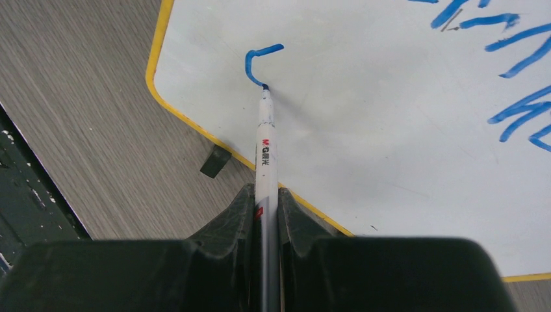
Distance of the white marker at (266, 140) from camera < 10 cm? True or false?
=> false
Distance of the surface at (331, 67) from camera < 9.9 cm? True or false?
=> false
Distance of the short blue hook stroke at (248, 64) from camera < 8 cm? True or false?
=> false
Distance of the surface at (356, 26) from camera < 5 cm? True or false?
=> false
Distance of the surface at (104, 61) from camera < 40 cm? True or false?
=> true
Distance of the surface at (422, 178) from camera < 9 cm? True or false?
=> false
